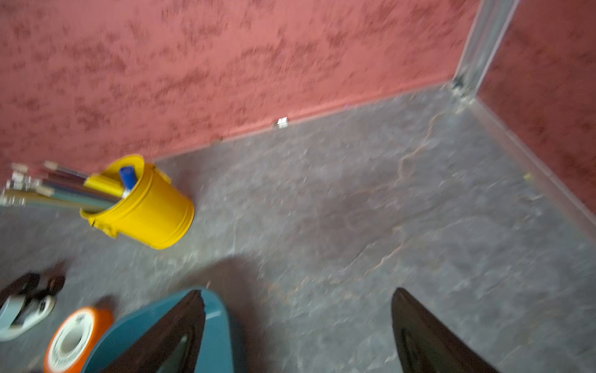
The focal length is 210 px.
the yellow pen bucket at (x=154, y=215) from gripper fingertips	293 millimetres
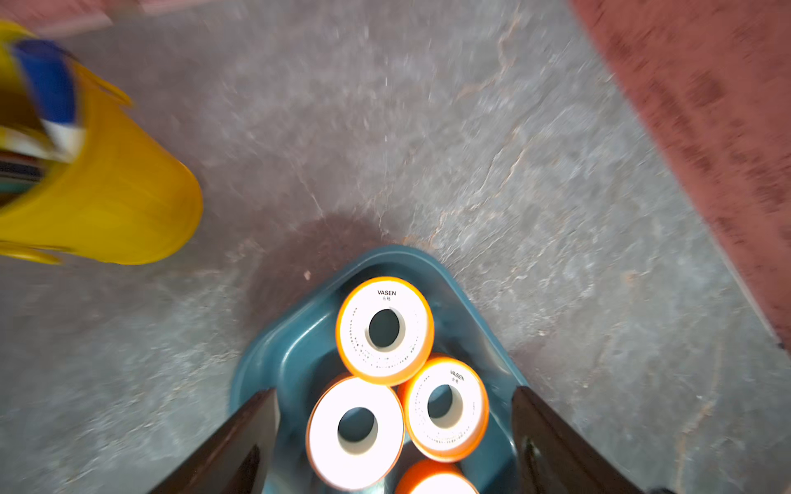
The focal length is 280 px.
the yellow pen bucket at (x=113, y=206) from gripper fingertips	183 millimetres
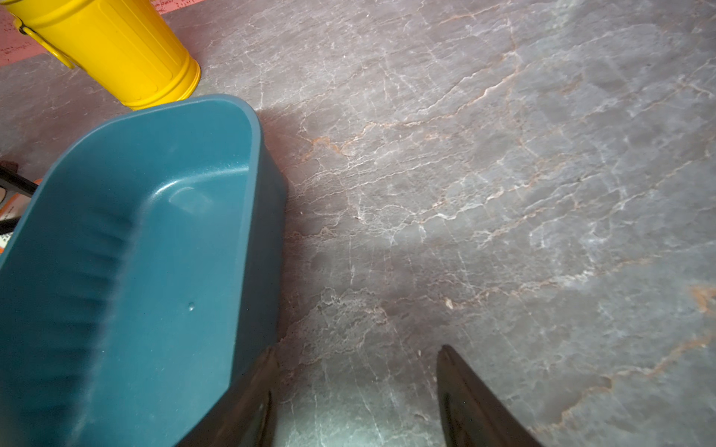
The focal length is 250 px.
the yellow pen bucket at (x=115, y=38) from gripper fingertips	319 millimetres
